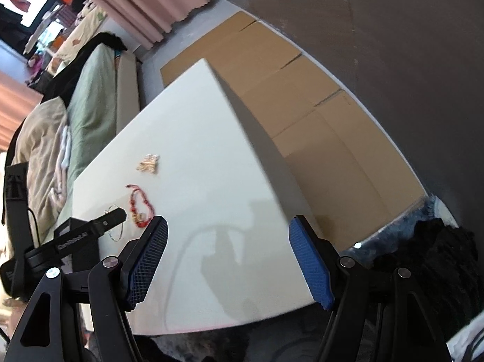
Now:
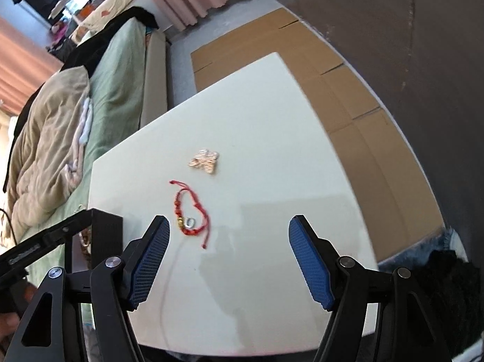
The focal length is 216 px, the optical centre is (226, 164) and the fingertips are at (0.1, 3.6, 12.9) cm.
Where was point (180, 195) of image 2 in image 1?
[134, 196]
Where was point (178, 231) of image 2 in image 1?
[134, 225]
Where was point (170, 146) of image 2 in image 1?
[125, 157]
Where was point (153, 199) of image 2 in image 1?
[115, 203]
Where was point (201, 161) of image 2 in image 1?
[146, 164]
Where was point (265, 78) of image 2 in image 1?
[193, 84]
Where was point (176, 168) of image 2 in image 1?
[130, 174]
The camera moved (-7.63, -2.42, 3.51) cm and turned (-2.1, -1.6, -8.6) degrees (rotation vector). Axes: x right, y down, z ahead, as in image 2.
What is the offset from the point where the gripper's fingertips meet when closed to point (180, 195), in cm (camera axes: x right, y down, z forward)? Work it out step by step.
Match in image 1: (134, 196)
Lens distortion: too large to triangulate
Depth by eye ~ 26.9 cm
Right of the camera ~ -5.9 cm
Down from the camera ~ 4.1 cm
From the fingertips = (right, down, depth) - fingertips = (-5.9, 4.1, 26.9) - (0.1, 3.6, 12.9) = (-6.0, 0.5, 14.0) cm
Between the fingers? no
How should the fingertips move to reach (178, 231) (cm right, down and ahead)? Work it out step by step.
Match in image 1: (134, 225)
Lens distortion: too large to triangulate
Depth by eye ~ 25.0 cm
Right of the camera ~ -5.9 cm
Down from the camera ~ 8.2 cm
From the fingertips = (right, down, depth) - fingertips = (-5.9, 8.2, 25.0) - (0.1, 3.6, 12.9) = (-6.0, 4.6, 12.1) cm
Between the fingers? no
